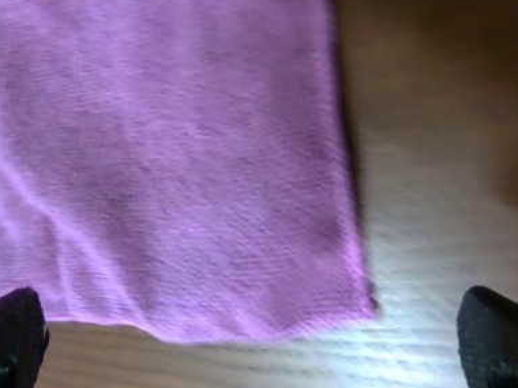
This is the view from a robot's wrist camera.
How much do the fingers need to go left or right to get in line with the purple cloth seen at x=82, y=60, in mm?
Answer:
64 mm left
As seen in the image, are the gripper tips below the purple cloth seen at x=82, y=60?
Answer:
yes
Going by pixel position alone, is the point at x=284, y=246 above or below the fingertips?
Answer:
above
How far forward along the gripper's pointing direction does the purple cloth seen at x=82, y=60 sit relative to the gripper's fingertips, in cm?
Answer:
about 10.1 cm
